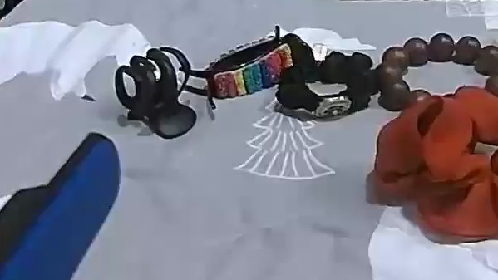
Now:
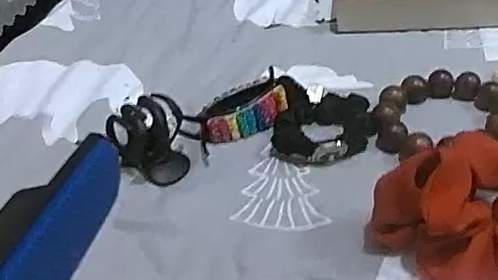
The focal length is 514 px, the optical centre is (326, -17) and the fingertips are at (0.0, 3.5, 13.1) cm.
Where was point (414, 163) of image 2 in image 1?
[416, 111]
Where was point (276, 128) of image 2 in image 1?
[281, 84]
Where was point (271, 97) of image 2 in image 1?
[277, 54]
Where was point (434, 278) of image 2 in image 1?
[434, 226]
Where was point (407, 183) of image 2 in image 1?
[410, 131]
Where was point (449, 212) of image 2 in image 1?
[450, 160]
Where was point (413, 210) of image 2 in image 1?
[415, 158]
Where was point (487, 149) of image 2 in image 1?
[487, 103]
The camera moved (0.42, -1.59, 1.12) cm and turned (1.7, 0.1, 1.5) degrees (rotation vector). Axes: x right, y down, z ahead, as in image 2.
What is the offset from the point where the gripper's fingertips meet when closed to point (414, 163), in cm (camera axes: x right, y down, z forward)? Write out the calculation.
Match in image 1: (416, 111)
Lens distortion: too large to triangulate
Depth ≈ 21.7 cm
Right of the camera ≈ 3.9 cm
Down from the camera ≈ 8.0 cm
From the fingertips = (right, down, depth) − fingertips = (3.9, 8.0, 21.7) − (0.0, 3.5, 13.1) = (3.9, 4.5, 8.6) cm
Is that point where the fingertips would close? no
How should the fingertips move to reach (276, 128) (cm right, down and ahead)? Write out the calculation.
Match in image 1: (281, 84)
Lens distortion: too large to triangulate
Depth ≈ 32.3 cm
Right of the camera ≈ -3.3 cm
Down from the camera ≈ 9.4 cm
From the fingertips = (right, down, depth) − fingertips = (-3.3, 9.4, 32.3) − (0.0, 3.5, 13.1) = (-3.3, 5.9, 19.2) cm
Is that point where the fingertips would close? no
